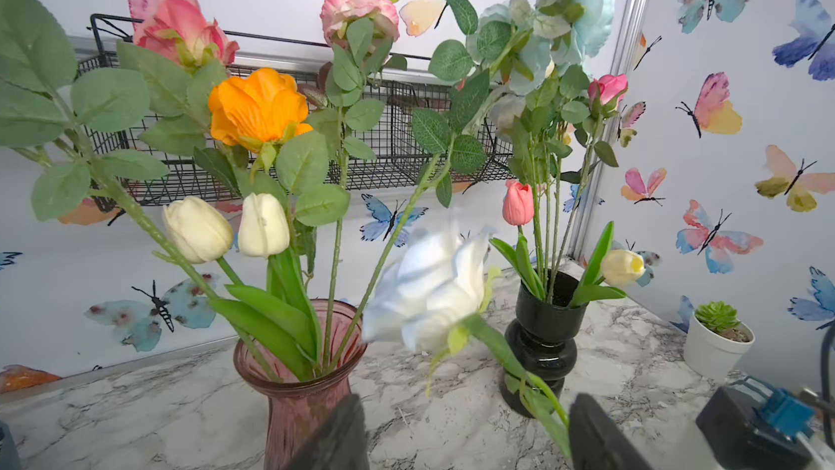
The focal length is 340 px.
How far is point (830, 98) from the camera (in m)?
0.546
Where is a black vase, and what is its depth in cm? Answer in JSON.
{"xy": [542, 342], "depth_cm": 44.9}
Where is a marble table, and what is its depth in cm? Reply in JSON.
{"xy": [132, 424], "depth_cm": 40.1}
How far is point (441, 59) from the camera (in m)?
0.278
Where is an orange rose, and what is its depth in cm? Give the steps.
Pixel: (256, 106)
Opposite edges: (224, 144), (294, 81)
Size in the image = sqrt((294 - 224)^2 + (144 - 81)^2) = 94 px
Real size: about 7.5 cm
Distance from the camera = focal length * real size / size in the image = 340 * 7.5 / 94 = 27.1 cm
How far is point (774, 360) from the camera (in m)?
0.636
